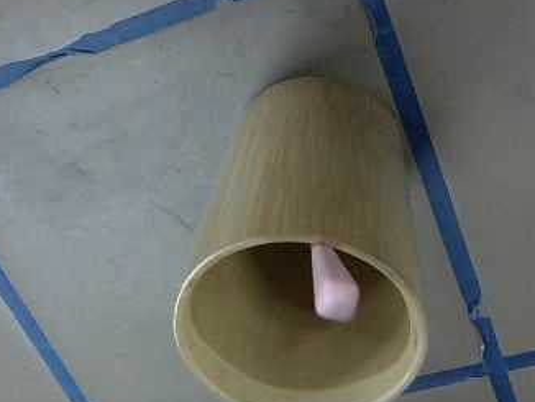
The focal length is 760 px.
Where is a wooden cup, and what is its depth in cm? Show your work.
Position in the image: (304, 189)
Edges: (206, 217), (420, 290)
Apparent size = sqrt((420 - 206)**2 + (290 - 217)**2) = 226 px
Real size ~ 7.7 cm
Distance from the camera = focal length * real size / apparent size = 760 * 7.7 / 226 = 25.9 cm
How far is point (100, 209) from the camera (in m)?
0.388
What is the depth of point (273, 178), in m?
0.265
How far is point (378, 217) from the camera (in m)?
0.256
